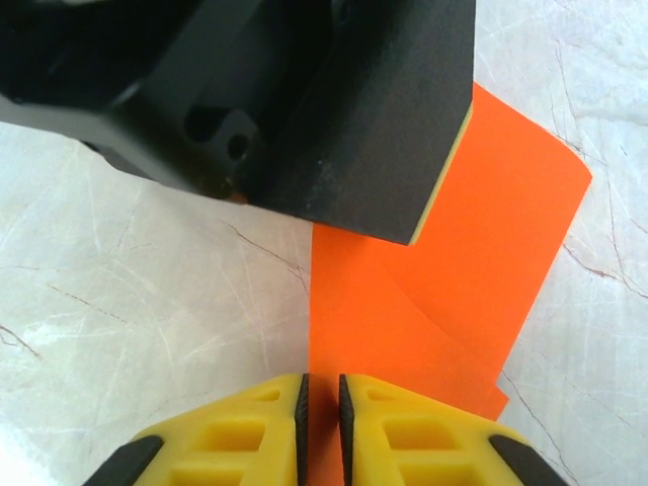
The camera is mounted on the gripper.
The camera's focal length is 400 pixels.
Which one is deeper in the image, the spot at pixel [439, 273] or the spot at pixel [281, 29]?
the spot at pixel [439, 273]

I need to know which of the spot at pixel [584, 81] and the spot at pixel [229, 145] is farther from the camera.
the spot at pixel [584, 81]

Can you tell how far the spot at pixel [641, 367] is from the camera? Round it.
about 14 centimeters

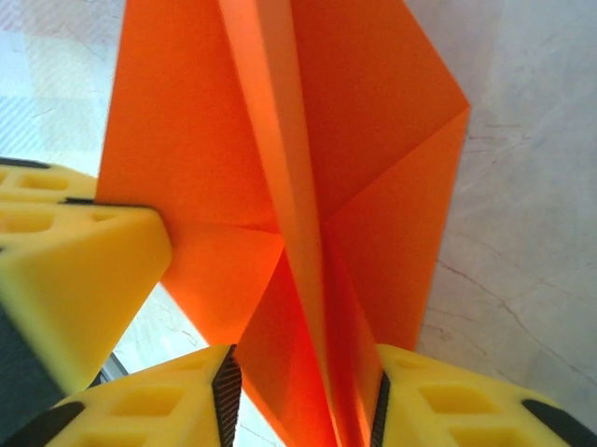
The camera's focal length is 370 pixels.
I need to know which of the spot at pixel [531, 400] and the spot at pixel [324, 347] is farther from the camera.
the spot at pixel [324, 347]

Can you tell how far the spot at pixel [515, 332] is from the camera? Round it.
about 8 centimeters

